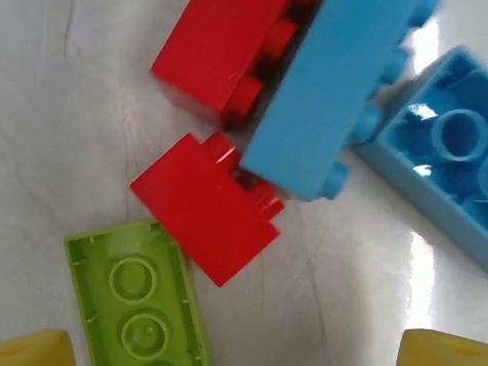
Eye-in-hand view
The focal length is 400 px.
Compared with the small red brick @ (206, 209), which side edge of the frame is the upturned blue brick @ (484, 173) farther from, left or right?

left

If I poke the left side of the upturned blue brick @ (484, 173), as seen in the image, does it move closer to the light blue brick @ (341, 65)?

no

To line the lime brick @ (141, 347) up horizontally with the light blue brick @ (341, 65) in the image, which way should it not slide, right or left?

left

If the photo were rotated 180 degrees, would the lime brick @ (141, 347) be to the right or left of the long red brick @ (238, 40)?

right

